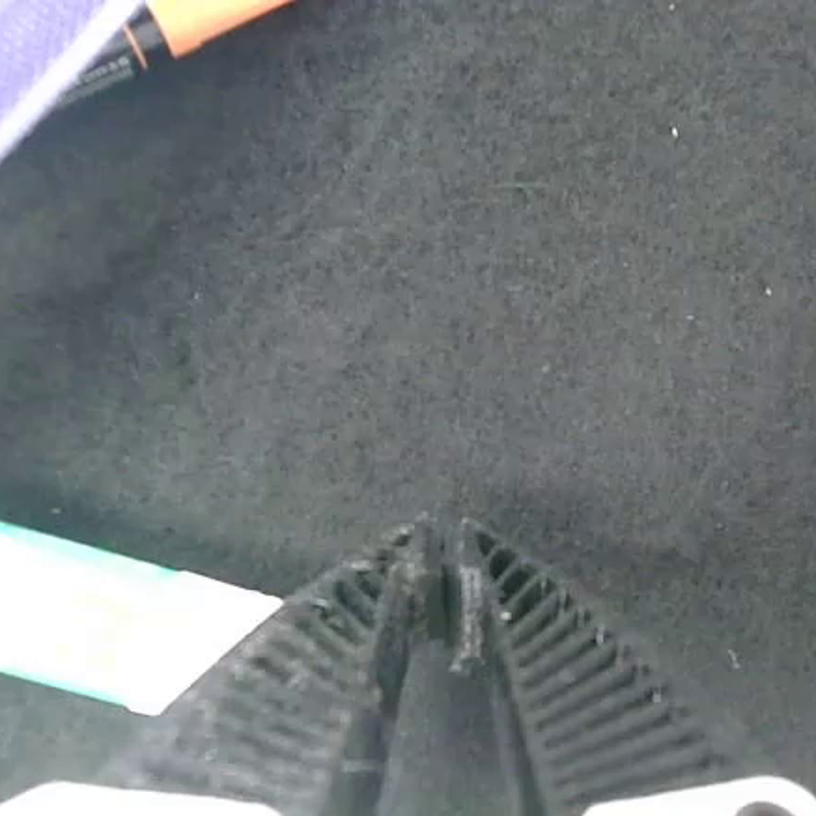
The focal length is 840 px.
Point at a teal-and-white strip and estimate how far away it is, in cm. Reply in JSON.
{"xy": [58, 609], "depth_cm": 13.0}
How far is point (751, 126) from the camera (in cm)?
15.1
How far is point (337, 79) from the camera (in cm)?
14.5
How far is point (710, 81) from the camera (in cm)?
15.1
